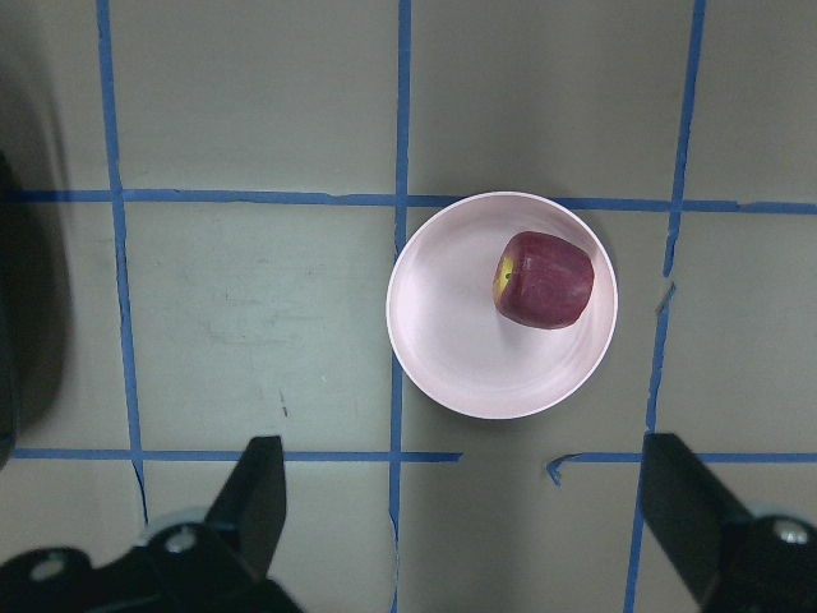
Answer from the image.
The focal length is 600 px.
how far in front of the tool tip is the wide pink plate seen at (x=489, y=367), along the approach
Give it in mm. ~369 millimeters.
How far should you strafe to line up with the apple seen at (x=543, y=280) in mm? 75 millimeters to the right.
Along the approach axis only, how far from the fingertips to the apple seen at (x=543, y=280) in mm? ~295 millimeters.
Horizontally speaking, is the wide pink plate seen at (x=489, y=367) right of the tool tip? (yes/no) Yes.
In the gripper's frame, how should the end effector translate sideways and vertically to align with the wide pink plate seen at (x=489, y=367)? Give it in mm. 44 millimeters to the right, 95 millimeters down.
